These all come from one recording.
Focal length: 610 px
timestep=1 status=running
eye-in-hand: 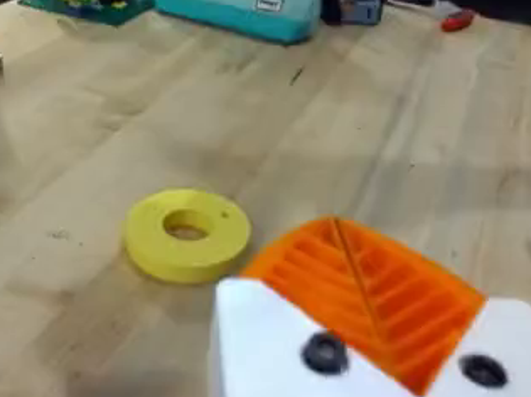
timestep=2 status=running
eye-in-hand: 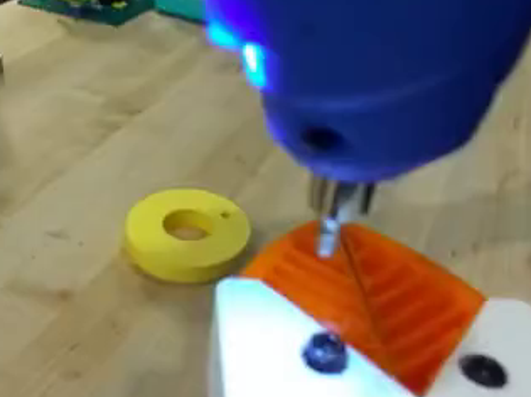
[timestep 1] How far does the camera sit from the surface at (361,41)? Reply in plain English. The surface at (361,41) is at a depth of 80.5 cm.
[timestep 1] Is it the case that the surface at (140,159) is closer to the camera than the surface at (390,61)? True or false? true
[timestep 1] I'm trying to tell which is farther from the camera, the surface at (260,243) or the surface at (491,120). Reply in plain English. Between the surface at (260,243) and the surface at (491,120), the greater distance from the camera belongs to the surface at (491,120).
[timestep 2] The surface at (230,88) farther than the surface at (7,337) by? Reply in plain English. Depth-wise, the surface at (230,88) exceeds the surface at (7,337) by 30.9 cm.
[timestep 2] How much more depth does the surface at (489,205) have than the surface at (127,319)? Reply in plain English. Relative to the camera, the surface at (489,205) is deeper than the surface at (127,319) by 15.1 cm.
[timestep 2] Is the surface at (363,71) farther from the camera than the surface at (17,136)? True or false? false
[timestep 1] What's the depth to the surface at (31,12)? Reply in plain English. Along the camera's viewing axis, the surface at (31,12) is 78.7 cm out.
